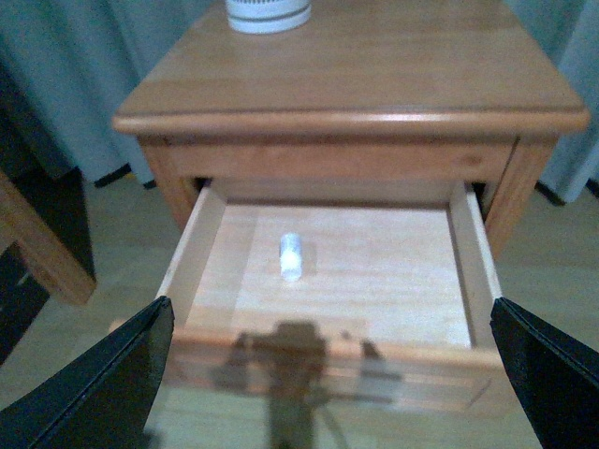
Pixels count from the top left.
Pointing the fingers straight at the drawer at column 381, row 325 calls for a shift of 9 centimeters right and 25 centimeters down.
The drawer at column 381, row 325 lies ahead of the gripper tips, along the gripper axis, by 25 centimeters.
